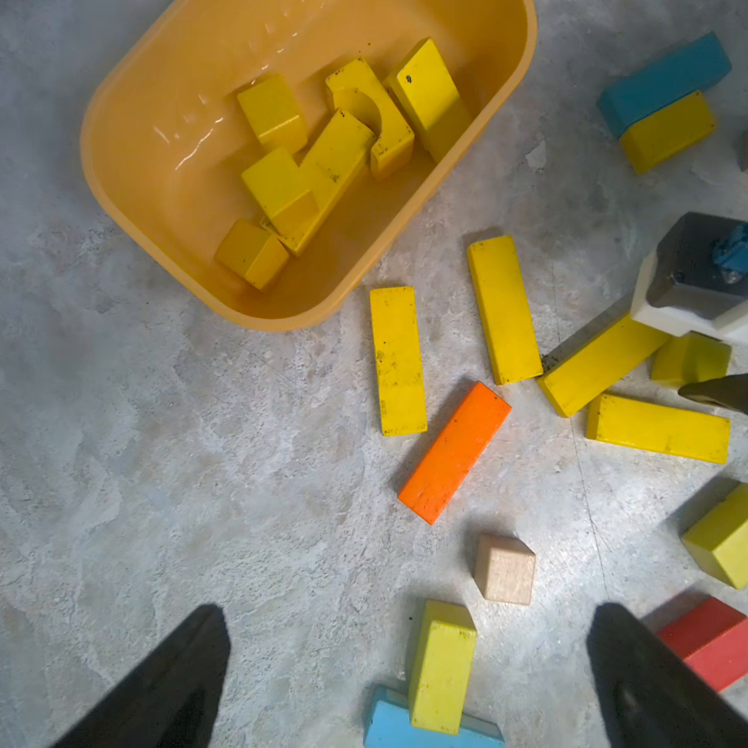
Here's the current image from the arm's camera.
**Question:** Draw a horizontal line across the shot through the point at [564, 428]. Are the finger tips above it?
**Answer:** No.

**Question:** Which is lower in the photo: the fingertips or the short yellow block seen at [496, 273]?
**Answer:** In the photo, the fingertips appear lower than the short yellow block seen at [496, 273].

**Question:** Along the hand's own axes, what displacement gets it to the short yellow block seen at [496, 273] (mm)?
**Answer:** Move the gripper 58 millimetres right, 21 millimetres up and 214 millimetres forward.

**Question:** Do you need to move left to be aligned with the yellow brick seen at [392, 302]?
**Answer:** yes

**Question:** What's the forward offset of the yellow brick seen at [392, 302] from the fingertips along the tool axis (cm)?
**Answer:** Looks like 20.1 centimetres.

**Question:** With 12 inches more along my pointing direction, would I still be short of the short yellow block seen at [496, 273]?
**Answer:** no

